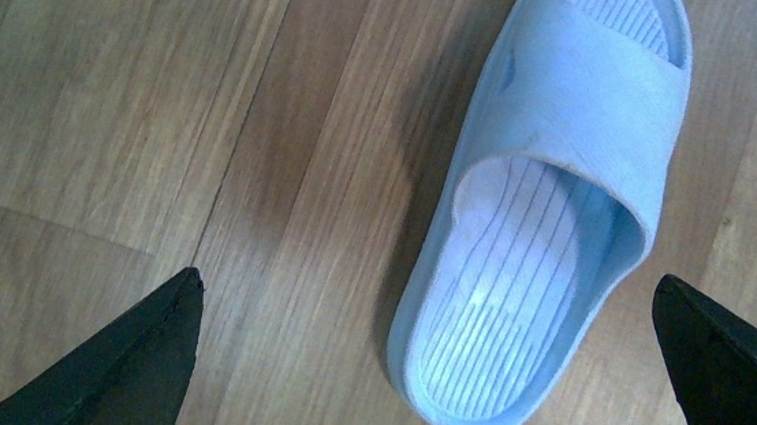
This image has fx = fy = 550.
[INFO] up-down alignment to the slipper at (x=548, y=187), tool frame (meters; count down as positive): 0.07
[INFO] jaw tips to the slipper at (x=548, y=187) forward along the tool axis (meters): 0.14
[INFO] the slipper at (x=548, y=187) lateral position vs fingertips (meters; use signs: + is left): -0.07
